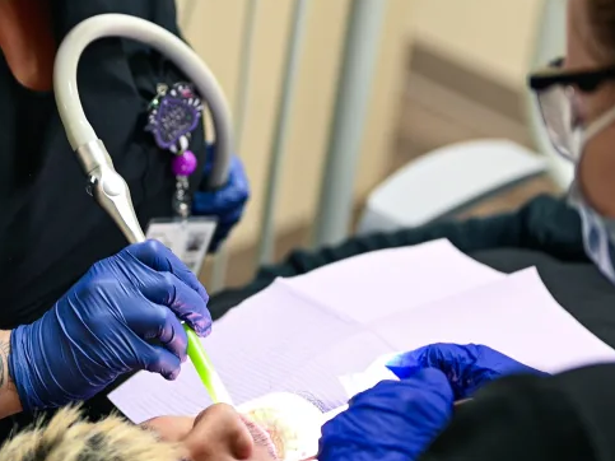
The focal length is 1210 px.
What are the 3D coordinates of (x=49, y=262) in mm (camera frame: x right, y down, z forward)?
(-305, 39, 1412)

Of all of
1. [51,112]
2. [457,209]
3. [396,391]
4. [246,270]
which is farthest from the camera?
[246,270]

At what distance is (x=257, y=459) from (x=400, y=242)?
0.63 m

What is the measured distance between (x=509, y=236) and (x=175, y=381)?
23.3 inches

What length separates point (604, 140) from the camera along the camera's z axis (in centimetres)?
95

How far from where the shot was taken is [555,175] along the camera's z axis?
2089 mm

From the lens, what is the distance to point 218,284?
2240 millimetres

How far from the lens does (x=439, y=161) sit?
2.07 meters

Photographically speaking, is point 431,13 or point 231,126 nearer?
point 231,126

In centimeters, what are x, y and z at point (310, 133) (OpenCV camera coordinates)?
(1, -25, 312)

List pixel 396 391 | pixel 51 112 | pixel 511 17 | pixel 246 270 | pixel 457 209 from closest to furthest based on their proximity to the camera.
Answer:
pixel 396 391 → pixel 51 112 → pixel 457 209 → pixel 246 270 → pixel 511 17

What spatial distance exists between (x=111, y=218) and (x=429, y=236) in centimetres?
55

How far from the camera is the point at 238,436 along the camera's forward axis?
1.20 metres

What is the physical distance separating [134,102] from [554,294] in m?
0.64

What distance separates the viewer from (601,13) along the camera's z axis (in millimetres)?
898

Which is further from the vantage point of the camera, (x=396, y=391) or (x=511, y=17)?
(x=511, y=17)

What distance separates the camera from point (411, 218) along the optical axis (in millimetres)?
1956

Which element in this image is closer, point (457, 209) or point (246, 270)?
point (457, 209)

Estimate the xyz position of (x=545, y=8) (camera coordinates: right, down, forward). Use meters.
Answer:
(0.40, -0.38, 2.08)

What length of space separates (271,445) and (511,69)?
9.18 feet

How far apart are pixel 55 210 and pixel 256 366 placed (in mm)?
323

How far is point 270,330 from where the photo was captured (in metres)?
1.58

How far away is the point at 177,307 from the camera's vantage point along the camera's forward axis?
1295mm
